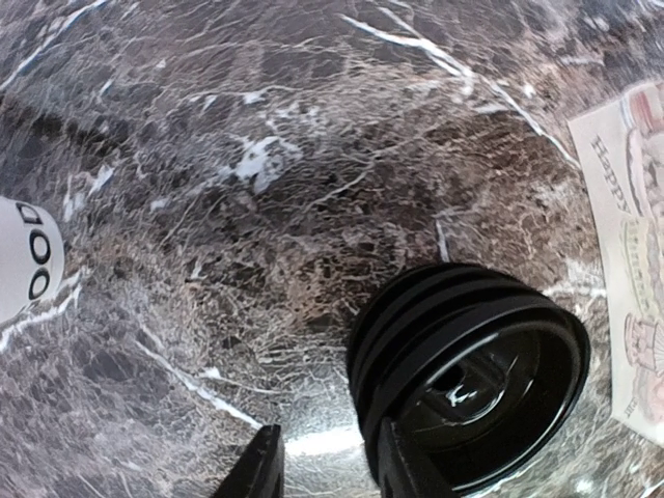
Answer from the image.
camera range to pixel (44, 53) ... 16 cm
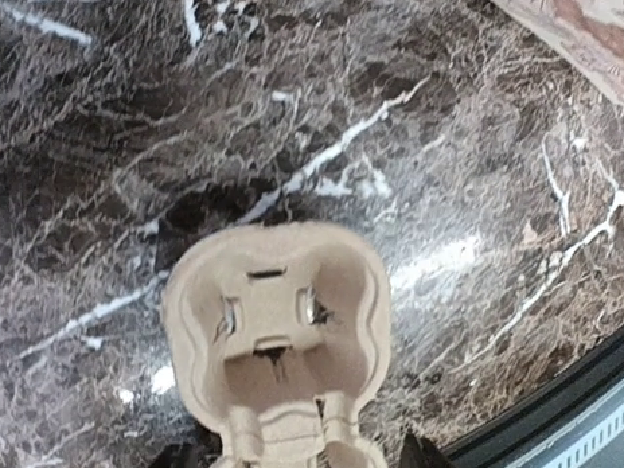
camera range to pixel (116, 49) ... 21 cm
